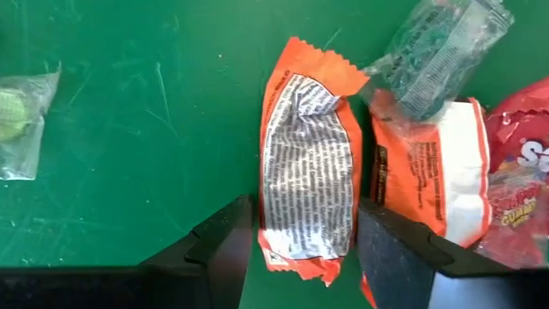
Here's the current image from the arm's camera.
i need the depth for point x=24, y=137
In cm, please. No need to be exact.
approximately 9 centimetres
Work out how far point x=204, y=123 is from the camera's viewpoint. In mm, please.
approximately 104 millimetres
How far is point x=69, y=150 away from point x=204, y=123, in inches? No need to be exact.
approximately 2 inches
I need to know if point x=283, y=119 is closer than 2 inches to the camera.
no
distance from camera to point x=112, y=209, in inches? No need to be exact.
approximately 4 inches
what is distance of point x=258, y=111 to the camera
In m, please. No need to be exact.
approximately 0.11 metres
